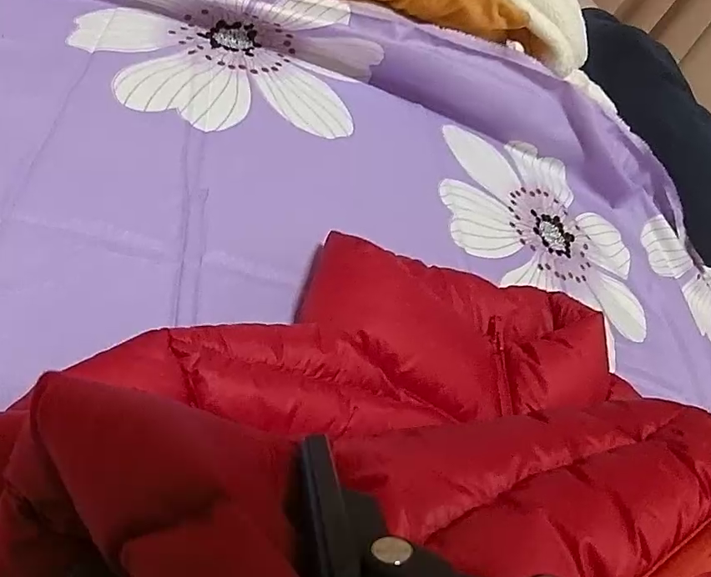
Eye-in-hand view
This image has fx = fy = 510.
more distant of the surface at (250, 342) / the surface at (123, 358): the surface at (250, 342)
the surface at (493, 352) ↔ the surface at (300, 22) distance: 280 mm
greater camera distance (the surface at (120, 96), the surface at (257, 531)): the surface at (120, 96)
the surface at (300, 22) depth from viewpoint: 358 mm
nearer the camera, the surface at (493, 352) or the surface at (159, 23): the surface at (493, 352)
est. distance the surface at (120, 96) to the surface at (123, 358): 198 mm
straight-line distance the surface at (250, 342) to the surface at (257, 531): 112 mm
